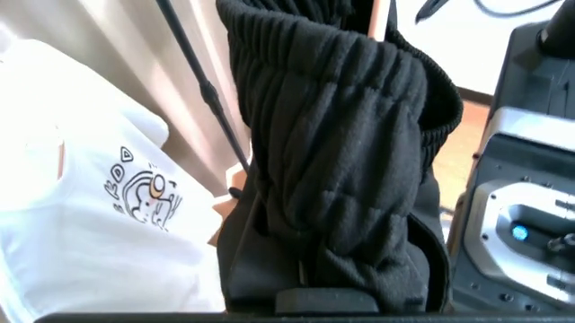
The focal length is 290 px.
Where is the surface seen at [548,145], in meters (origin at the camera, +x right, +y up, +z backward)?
(0.380, 0.022, -0.421)

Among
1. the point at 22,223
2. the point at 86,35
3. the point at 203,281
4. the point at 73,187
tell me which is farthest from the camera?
the point at 203,281

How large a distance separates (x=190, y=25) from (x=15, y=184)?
2.060ft

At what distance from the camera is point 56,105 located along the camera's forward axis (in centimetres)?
41.3

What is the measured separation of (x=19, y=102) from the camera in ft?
1.153

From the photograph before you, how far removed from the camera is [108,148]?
509mm

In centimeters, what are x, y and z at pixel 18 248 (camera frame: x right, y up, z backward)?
(-25.9, -8.5, -28.2)

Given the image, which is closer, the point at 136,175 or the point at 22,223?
the point at 22,223

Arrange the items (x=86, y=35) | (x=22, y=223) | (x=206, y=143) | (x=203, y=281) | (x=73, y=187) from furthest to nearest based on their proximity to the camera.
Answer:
(x=206, y=143) → (x=203, y=281) → (x=86, y=35) → (x=73, y=187) → (x=22, y=223)

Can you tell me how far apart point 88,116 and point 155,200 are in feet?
0.790

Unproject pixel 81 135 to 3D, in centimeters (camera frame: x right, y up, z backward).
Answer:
(-31.1, 3.8, -44.4)

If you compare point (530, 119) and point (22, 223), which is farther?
point (530, 119)

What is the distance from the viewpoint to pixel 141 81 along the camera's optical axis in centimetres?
69.2

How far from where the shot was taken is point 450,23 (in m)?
1.214

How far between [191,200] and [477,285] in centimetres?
67.0

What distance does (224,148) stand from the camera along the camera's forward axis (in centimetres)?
125.5

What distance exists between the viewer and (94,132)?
48.5 cm

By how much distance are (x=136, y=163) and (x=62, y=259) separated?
0.913 ft

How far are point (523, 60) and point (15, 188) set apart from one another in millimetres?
738

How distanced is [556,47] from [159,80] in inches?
31.84

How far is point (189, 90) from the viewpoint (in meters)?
0.894

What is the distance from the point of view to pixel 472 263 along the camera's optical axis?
0.394 meters
